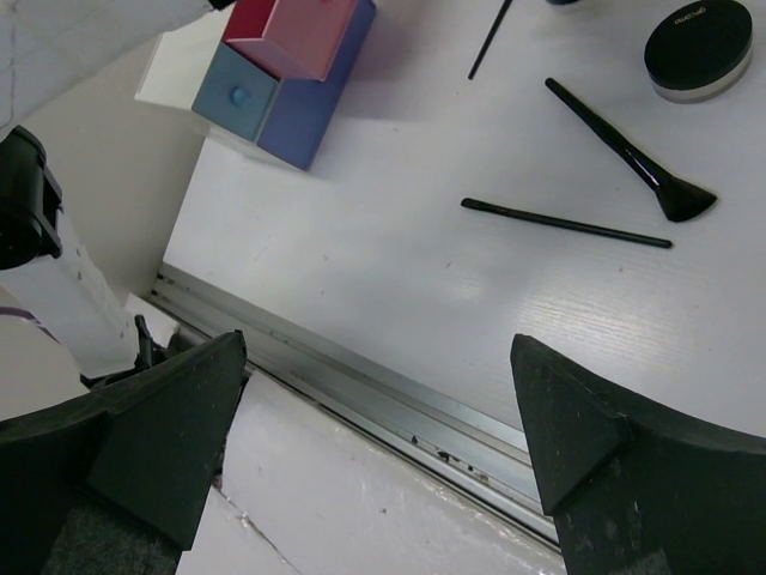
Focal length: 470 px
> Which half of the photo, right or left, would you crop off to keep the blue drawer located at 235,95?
right
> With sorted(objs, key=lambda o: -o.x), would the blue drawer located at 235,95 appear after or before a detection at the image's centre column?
after
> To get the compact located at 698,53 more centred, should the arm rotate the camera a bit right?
yes
